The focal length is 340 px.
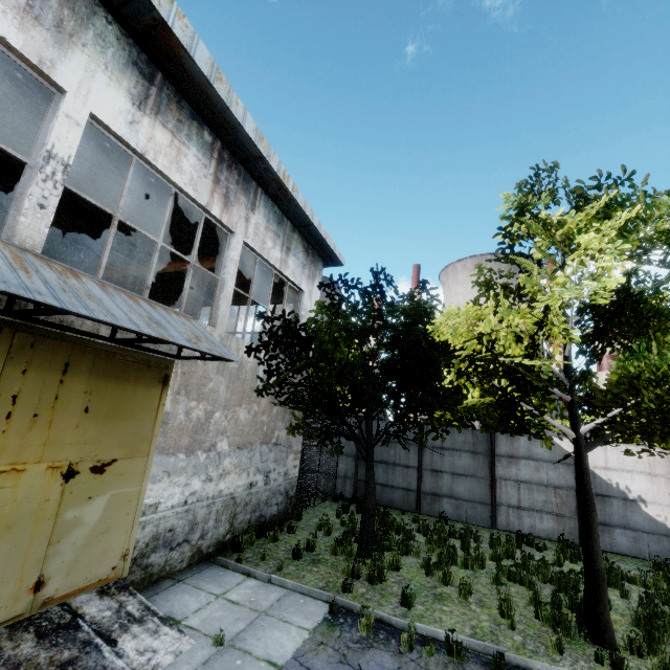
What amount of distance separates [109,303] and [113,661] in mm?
4855

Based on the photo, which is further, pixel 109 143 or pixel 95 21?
pixel 109 143

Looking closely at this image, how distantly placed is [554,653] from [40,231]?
10794 mm

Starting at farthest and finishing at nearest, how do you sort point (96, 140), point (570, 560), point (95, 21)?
1. point (570, 560)
2. point (96, 140)
3. point (95, 21)

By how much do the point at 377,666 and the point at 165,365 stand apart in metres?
6.21

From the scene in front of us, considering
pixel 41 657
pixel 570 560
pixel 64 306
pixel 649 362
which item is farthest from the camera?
pixel 570 560

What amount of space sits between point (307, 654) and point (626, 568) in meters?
11.0

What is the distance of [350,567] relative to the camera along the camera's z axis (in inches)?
311

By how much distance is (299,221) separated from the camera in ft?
37.8

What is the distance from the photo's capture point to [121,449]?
599cm

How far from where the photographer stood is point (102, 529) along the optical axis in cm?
568

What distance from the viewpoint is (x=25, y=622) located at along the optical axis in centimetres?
465

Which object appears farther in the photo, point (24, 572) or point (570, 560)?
point (570, 560)

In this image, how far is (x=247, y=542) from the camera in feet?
29.4

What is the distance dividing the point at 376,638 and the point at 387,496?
949 cm

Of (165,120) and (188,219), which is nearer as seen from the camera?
(165,120)

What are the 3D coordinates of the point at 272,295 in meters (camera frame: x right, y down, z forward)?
(-2.65, -1.67, 14.24)

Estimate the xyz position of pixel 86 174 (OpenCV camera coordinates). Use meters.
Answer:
(-7.69, -4.97, 10.37)

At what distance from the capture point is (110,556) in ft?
19.1

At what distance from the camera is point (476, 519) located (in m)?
13.4

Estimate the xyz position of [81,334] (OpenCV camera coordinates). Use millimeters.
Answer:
(-4029, -8, 5316)

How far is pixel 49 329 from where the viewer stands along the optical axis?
16.4 ft

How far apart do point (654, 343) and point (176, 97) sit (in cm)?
1083
